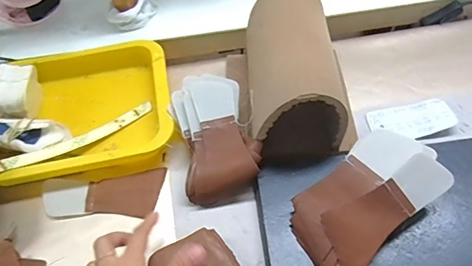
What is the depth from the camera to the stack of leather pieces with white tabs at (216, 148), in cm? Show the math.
Edge pixels: (207, 74), (228, 196)
True size across the line of sight ≈ 15.1 cm
Size in the image = √((228 − 207)² + (196 − 74)²) = 124 px
Focal length ≈ 410 px
Distance from the camera = focal length × true size ÷ size in the image = 410 × 15.1 ÷ 124 = 49.9 cm
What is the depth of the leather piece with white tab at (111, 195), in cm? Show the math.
Edge pixels: (45, 212), (161, 188)
True size across the line of sight ≈ 14.3 cm
Size in the image = √((161 − 45)² + (212 − 188)²) = 118 px
Distance from the camera = focal length × true size ÷ size in the image = 410 × 14.3 ÷ 118 = 49.7 cm
